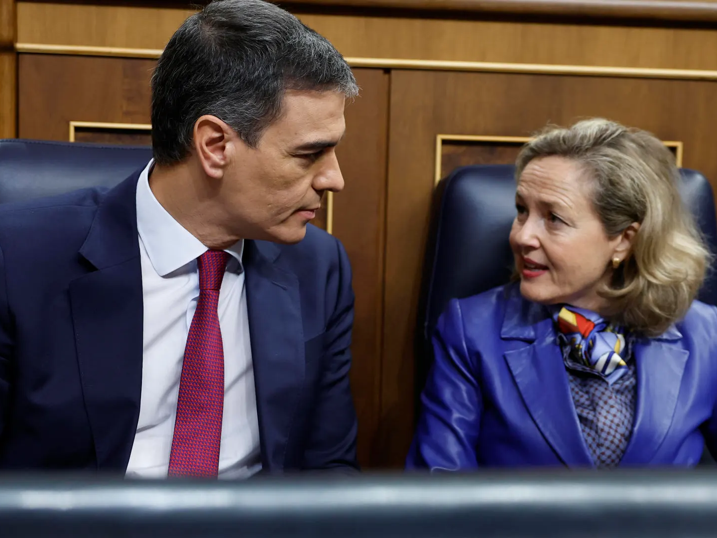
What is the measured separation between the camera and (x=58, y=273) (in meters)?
1.15

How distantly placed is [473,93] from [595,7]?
0.98 feet

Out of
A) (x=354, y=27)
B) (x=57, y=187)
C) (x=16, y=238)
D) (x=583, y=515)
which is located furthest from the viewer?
(x=354, y=27)

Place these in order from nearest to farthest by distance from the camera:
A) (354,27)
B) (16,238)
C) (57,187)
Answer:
1. (16,238)
2. (57,187)
3. (354,27)

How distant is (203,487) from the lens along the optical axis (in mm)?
203

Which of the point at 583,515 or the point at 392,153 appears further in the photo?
the point at 392,153

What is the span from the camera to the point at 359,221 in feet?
5.69

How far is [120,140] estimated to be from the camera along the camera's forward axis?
1.66 m

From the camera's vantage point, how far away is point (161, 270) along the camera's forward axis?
4.02ft

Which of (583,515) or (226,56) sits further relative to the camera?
(226,56)

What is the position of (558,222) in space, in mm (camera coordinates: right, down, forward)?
(354, -82, 1473)

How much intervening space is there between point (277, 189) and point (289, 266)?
0.60ft

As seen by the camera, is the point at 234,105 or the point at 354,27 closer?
the point at 234,105

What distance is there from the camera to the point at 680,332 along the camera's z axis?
151 centimetres

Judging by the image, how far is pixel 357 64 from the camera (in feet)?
5.52

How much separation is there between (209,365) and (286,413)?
16 cm

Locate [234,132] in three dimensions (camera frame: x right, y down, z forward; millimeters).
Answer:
(-181, -200, 1210)

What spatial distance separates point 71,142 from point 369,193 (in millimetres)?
596

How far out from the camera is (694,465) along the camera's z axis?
1.44 m

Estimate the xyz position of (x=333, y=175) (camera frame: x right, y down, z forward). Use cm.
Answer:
(-4, -15, 129)

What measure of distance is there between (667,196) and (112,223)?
0.96 meters

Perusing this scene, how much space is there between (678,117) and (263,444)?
1.13m

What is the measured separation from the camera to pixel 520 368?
1.44 m
